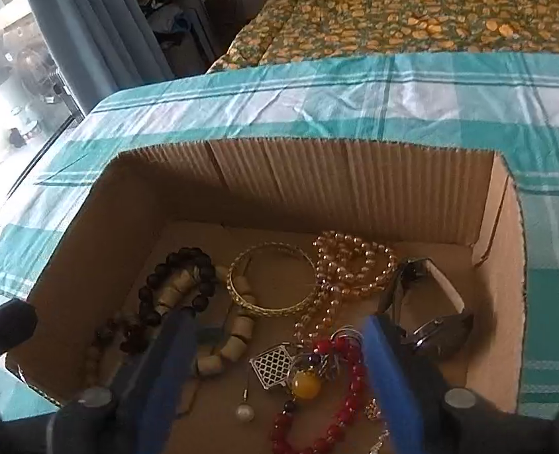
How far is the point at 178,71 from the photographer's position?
2005 mm

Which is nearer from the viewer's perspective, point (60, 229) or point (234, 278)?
point (234, 278)

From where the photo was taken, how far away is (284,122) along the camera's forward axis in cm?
43.6

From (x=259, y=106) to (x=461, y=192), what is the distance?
0.301 m

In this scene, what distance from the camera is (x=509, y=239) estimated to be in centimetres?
18.8

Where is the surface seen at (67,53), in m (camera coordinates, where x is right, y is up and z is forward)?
(-0.885, 0.715, 1.422)

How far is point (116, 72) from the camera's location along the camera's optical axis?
1.568 metres

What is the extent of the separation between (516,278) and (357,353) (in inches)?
3.98

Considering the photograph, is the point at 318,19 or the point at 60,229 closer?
the point at 60,229

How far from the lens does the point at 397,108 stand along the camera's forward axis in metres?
0.403

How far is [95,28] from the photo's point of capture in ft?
4.645

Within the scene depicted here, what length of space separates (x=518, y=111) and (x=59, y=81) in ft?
6.031

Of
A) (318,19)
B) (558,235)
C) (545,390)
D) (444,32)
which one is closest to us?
(545,390)

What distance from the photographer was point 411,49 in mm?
1029

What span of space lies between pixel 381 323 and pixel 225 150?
19.7cm

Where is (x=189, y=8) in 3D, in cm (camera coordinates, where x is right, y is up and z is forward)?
(-48.3, 117.0, 192.8)

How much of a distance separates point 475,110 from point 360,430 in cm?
32.5

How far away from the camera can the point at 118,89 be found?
5.240ft

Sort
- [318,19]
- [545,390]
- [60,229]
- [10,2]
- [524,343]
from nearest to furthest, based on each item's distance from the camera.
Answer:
[524,343], [545,390], [60,229], [318,19], [10,2]

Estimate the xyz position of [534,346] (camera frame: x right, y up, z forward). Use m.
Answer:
(0.161, -0.077, 0.213)

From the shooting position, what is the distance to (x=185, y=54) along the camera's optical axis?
200.5 centimetres

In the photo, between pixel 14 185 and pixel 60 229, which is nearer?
pixel 60 229

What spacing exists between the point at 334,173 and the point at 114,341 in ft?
0.695
